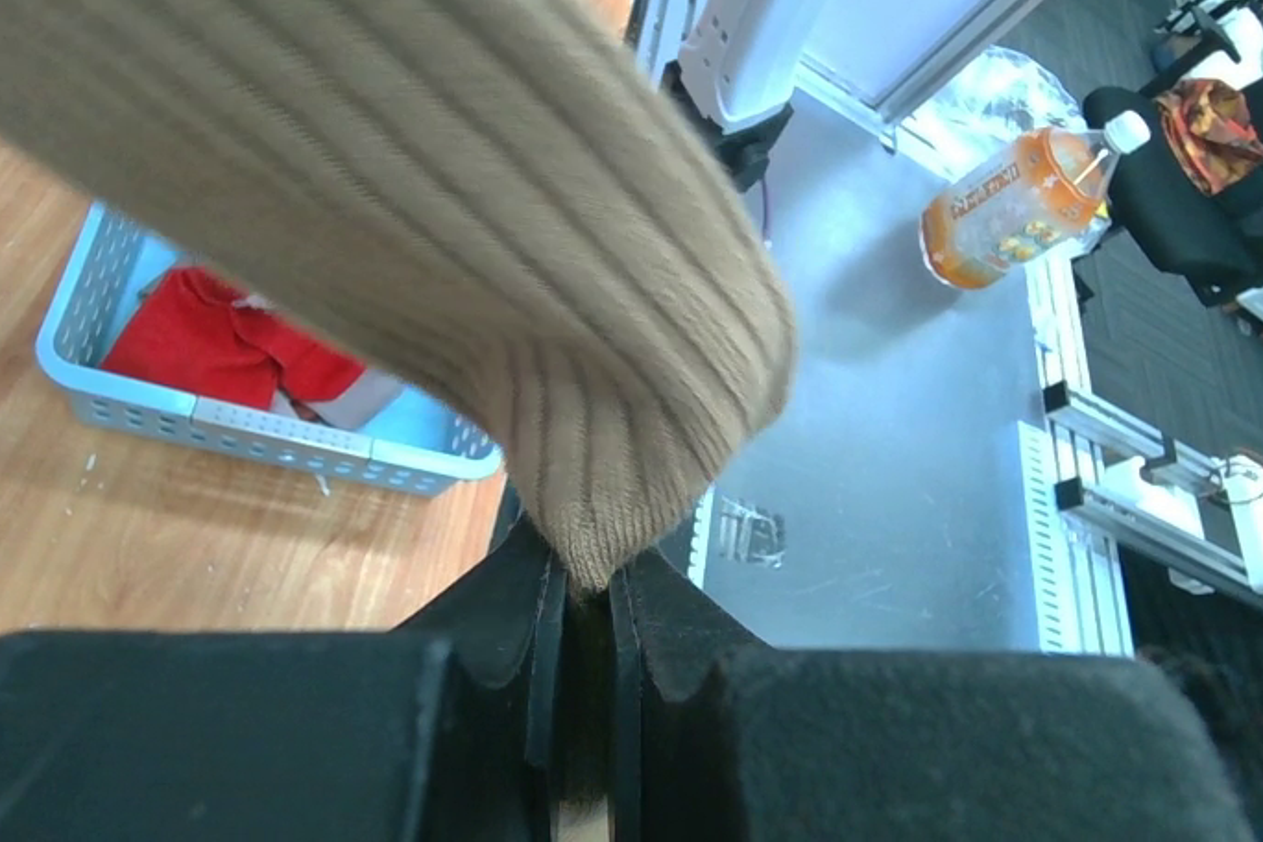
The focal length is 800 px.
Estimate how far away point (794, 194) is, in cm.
74.6
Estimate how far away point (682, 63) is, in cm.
50.8
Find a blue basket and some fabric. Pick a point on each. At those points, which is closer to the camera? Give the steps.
Blue basket: at (386, 445), depth ≈ 38.1 cm
Fabric: at (1208, 126), depth ≈ 211.3 cm
Comparison: 38.1 < 211.3
Closer: blue basket
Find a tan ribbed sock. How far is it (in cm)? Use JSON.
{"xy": [604, 344], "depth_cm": 10.4}
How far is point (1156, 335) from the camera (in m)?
2.85
